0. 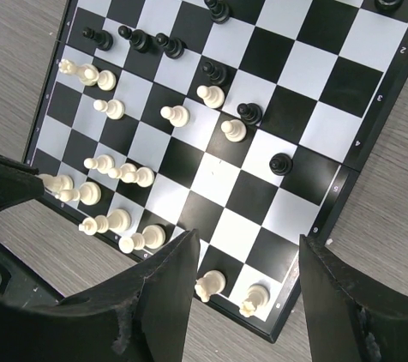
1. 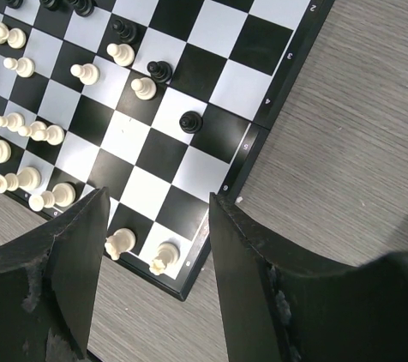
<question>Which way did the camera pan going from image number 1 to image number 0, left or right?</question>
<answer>left</answer>
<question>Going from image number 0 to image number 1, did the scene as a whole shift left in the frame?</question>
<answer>yes</answer>
